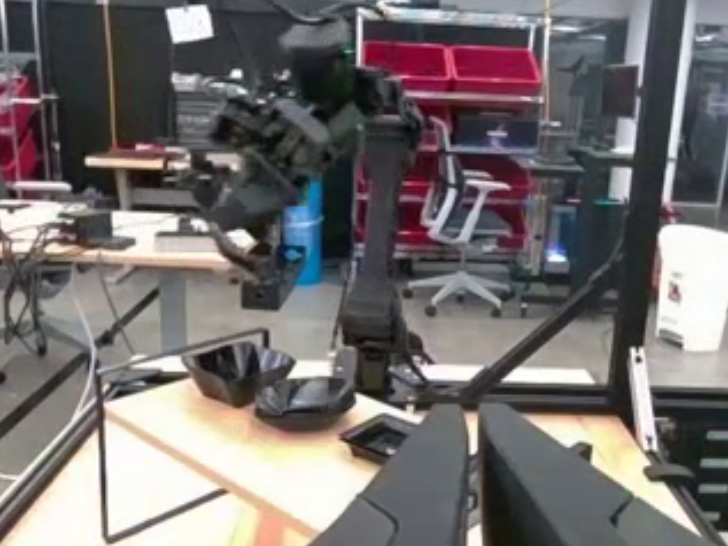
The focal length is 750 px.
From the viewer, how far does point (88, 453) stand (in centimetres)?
90.6

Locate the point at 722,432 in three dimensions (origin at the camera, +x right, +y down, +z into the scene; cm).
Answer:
(53.1, 23.6, 105.6)

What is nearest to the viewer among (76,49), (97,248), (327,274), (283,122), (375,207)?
(283,122)

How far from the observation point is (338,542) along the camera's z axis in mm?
65

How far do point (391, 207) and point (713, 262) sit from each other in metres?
3.005

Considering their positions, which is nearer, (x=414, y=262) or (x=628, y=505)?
(x=628, y=505)

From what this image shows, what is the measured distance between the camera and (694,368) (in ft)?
11.365

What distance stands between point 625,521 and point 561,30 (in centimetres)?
534.1

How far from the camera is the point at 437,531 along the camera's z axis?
0.219 ft

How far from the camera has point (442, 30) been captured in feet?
15.892

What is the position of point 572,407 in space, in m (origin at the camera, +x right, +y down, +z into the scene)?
(0.307, 0.197, 1.064)

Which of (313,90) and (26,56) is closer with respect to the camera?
(313,90)

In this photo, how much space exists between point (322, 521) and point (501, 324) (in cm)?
373.1

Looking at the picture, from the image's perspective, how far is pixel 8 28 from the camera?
4795 mm

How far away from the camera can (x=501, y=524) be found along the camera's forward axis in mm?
88

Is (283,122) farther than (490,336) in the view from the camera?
No

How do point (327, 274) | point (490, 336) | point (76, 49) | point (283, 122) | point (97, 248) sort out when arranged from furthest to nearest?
point (76, 49), point (327, 274), point (490, 336), point (97, 248), point (283, 122)

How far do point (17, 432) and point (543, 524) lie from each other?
303.8cm

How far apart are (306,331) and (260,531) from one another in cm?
278.0

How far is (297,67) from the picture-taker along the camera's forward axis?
0.710 meters

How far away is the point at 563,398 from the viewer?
1.071 metres

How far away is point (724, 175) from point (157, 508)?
207.41 inches

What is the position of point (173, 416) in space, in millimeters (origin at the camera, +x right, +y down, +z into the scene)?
(-172, 131, 679)
